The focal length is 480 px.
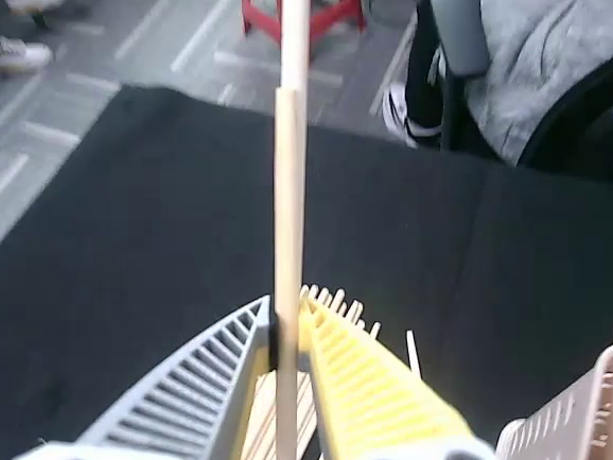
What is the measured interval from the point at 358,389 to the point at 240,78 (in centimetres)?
162.6

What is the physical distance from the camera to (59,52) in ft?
5.826

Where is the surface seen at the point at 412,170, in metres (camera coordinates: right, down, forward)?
(0.098, -0.056, 0.450)

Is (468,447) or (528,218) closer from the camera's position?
(468,447)

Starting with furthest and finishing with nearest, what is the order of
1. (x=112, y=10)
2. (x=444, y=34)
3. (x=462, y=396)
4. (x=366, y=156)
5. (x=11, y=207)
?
1. (x=112, y=10)
2. (x=11, y=207)
3. (x=444, y=34)
4. (x=366, y=156)
5. (x=462, y=396)

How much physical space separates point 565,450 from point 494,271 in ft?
0.642

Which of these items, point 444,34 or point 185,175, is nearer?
point 185,175

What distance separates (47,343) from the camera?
396 mm

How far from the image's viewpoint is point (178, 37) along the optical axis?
5.771ft

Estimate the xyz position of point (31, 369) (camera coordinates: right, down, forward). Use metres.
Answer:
(-0.220, 0.112, 0.386)

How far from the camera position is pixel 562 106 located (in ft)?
1.715

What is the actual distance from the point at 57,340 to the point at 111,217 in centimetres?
12.1

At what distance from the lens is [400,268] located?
40.0cm

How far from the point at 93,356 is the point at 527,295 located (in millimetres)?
346

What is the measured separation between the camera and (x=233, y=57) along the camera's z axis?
1.672m

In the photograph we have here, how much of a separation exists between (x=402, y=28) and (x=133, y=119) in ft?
4.500

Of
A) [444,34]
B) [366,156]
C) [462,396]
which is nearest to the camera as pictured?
[462,396]

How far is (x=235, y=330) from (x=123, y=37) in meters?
1.943

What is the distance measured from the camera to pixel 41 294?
42.0 cm

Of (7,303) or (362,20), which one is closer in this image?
(7,303)

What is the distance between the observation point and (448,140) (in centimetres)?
78.1

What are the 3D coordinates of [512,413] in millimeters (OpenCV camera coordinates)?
(142, 127, 335)

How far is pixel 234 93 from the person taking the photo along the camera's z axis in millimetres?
1582
